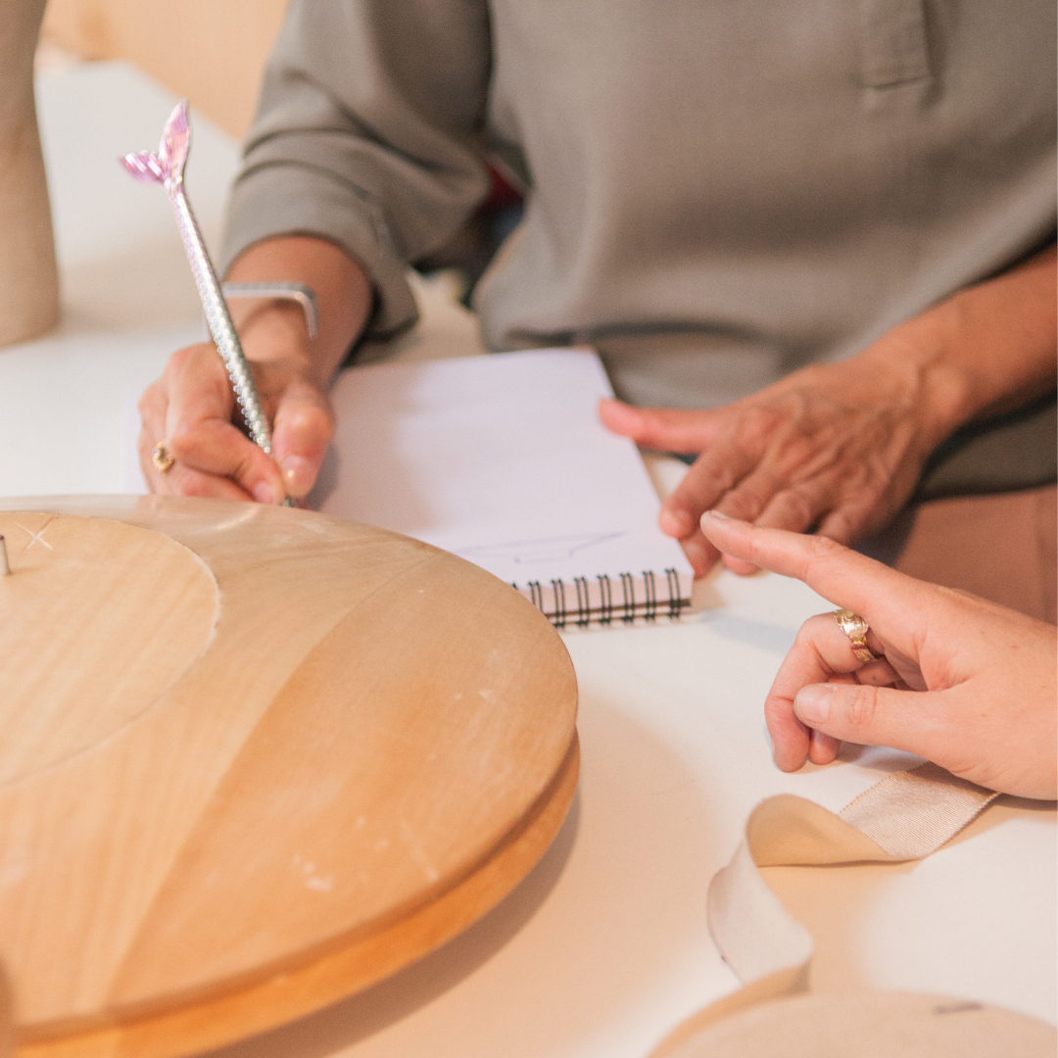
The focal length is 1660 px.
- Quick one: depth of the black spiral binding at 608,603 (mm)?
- 623 mm
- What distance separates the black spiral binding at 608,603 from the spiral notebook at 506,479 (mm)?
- 101 mm
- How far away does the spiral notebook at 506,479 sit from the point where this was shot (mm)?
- 702 mm
